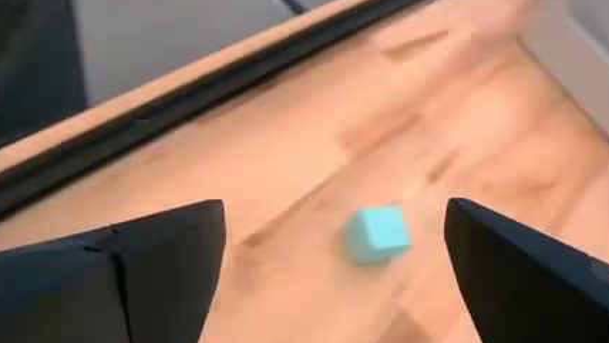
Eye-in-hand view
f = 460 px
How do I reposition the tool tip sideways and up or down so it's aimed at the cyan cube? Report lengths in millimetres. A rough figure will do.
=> right 44 millimeters and down 106 millimeters
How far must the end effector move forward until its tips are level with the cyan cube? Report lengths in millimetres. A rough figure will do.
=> approx. 160 millimeters
